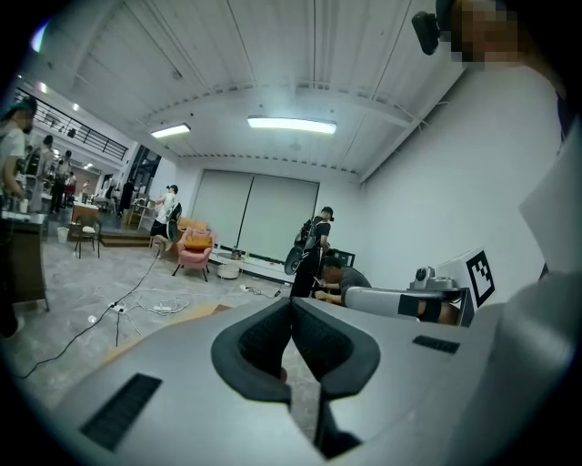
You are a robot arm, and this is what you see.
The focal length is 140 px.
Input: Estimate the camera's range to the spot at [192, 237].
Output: 248.9 cm
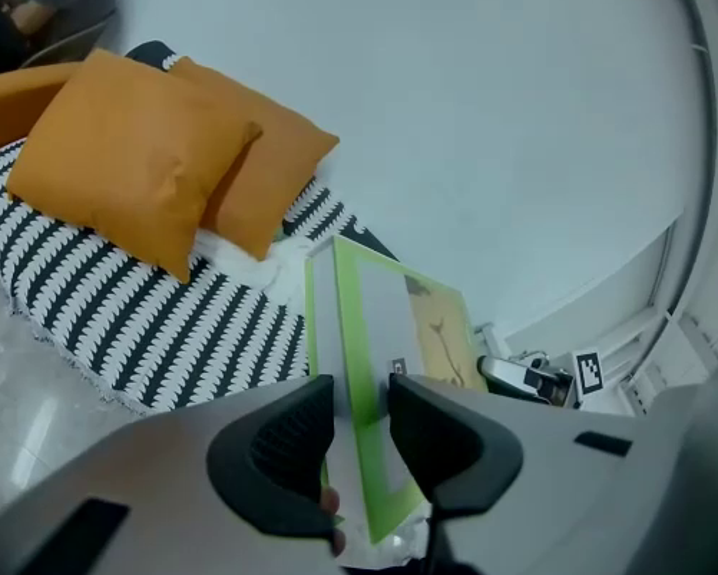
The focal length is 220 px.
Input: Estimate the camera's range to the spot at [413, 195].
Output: 70.2 cm
